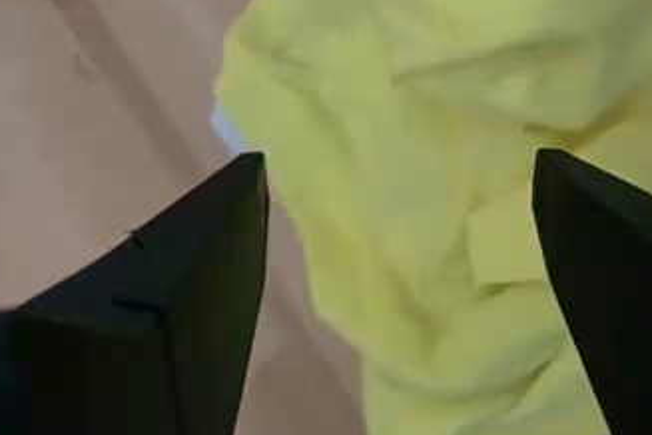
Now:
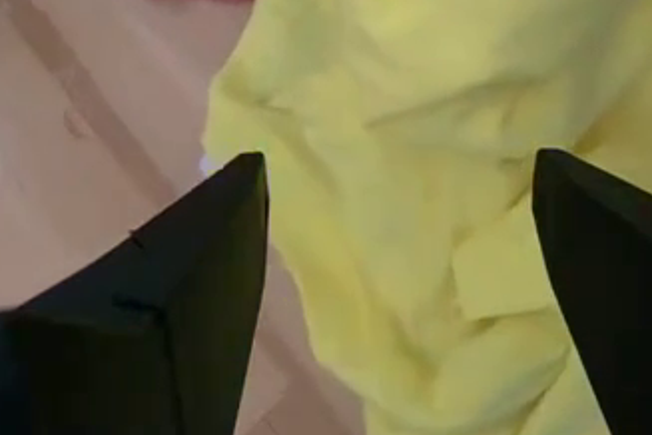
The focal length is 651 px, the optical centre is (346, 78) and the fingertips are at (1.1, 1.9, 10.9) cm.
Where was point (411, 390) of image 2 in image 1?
[412, 351]
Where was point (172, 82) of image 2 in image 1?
[185, 29]
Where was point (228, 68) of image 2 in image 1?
[246, 17]
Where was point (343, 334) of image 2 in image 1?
[346, 290]
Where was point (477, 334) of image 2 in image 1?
[485, 299]
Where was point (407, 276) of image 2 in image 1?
[418, 236]
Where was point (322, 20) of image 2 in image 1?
out of view
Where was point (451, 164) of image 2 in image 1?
[475, 126]
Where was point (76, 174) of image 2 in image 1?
[81, 115]
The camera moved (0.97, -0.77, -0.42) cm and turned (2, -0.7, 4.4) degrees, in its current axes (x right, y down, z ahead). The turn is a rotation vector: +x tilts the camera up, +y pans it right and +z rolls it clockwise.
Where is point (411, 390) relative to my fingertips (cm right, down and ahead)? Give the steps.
Same point in image 1: (412, 351)
Lens distortion: small
Without the rotation = (412, 351) rotated by (-2, 0.7, -4.4) degrees = (443, 372)
Disparity in x = 443 - 411 = 32 px
Pixels from centre = 443 - 346 = 97 px
Depth = (focal length * move right - pixels from centre * move ahead) / disparity = (651 * 0.97 - 97 * (-0.42)) / 32 = (631.47 - (-40.74)) / 32 = 672.21 / 32 = 21.0 cm
Right of the camera = (x - centre x) * depth / focal length = (411 - 346) * 21.0 / 651 = 2.1 cm
Down from the camera = (y - centre y) * depth / focal length = (390 - 78) * 21.0 / 651 = 10.1 cm
Offset = (right, down, depth) - fingertips = (2.1, 10.1, 21.0) - (1.1, 1.9, 10.9) = (1.0, 8.2, 10.1) cm
Between the fingers? no
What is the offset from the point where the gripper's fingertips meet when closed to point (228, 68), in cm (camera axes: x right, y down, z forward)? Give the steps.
Same point in image 1: (246, 17)
Lens distortion: small
Without the rotation = (246, 17) rotated by (-2, 0.7, -4.4) degrees = (251, 47)
Disparity in x = 251 - 228 = 23 px
Pixels from centre = 251 - 346 = -95 px
Depth = (focal length * move right - pixels from centre * move ahead) / disparity = (651 * 0.97 - (-95) * (-0.42)) / 23 = (631.47 - 39.9) / 23 = 591.57 / 23 = 25.7 cm
Right of the camera = (x - centre x) * depth / focal length = (228 - 346) * 25.7 / 651 = -4.7 cm
Down from the camera = (y - centre y) * depth / focal length = (68 - 78) * 25.7 / 651 = -0.4 cm
Offset = (right, down, depth) - fingertips = (-4.7, -0.4, 25.7) - (1.1, 1.9, 10.9) = (-5.8, -2.3, 14.8) cm
Between the fingers? no
